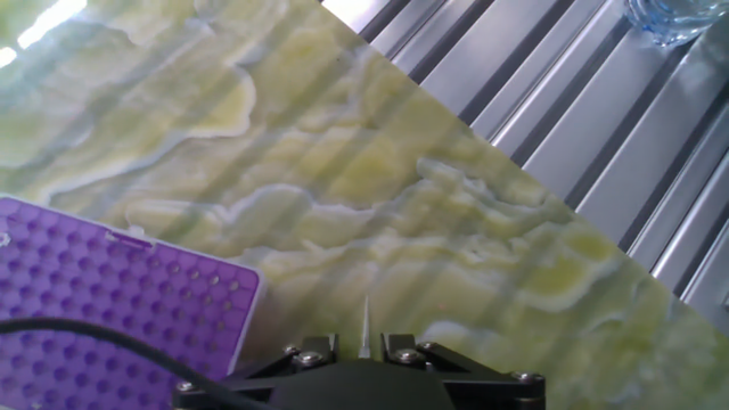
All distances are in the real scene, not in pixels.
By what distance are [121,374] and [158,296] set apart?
0.034 metres

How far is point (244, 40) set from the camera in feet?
1.008

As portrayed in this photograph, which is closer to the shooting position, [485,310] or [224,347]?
[224,347]

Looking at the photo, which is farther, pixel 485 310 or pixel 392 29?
pixel 392 29

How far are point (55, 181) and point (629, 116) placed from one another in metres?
0.338

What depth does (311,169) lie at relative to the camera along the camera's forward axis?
292 millimetres

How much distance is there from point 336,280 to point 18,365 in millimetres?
145

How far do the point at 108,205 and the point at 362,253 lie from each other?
0.451ft

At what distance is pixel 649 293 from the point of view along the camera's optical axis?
0.976ft

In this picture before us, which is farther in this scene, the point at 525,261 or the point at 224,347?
the point at 525,261

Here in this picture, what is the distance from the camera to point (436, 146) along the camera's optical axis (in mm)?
305

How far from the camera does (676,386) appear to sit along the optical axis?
28.5cm

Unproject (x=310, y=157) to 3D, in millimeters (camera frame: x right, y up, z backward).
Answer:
(-33, 24, -294)

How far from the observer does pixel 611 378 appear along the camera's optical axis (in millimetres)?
282

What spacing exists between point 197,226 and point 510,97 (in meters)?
0.201

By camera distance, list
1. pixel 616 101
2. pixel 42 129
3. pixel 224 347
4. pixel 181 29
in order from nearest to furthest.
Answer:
pixel 224 347 < pixel 42 129 < pixel 181 29 < pixel 616 101

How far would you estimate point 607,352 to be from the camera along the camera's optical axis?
28.6 cm

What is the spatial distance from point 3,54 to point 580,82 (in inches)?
13.46

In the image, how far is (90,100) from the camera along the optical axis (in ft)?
0.944

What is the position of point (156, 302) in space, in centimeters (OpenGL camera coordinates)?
(-9.1, -4.4, -22.3)

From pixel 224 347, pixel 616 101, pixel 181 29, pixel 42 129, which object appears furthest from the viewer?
pixel 616 101

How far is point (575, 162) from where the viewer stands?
1.032 ft

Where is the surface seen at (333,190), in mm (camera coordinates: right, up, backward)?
(-20, 5, -291)
